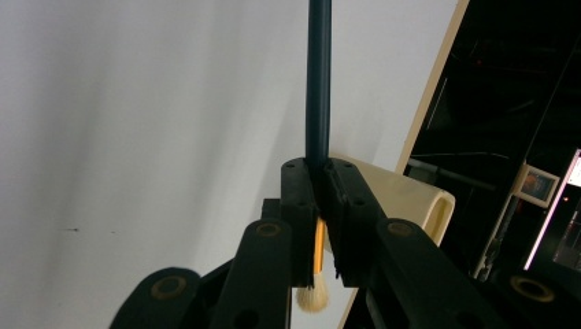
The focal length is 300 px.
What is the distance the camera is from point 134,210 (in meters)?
0.164

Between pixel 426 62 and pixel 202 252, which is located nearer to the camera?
pixel 202 252

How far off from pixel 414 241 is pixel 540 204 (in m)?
1.333

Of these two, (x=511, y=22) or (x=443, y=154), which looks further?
(x=443, y=154)

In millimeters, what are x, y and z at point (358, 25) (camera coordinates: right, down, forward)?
(60, -121, 259)

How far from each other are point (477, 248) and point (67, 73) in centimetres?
112.7

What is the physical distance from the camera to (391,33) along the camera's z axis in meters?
0.303

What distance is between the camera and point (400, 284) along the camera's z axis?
5.8 centimetres

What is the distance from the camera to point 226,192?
20.9 centimetres

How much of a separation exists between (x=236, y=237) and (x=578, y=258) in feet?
5.427

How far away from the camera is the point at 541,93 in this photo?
2.922 ft

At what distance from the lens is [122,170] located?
153 mm

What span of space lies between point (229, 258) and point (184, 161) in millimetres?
95

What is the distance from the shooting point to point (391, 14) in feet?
0.957

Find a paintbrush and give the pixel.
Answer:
(318, 96)

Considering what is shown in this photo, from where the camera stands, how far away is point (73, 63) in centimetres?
12.4

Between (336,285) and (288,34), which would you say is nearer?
(288,34)

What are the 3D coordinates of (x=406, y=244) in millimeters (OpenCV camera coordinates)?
(26, 18, 66)
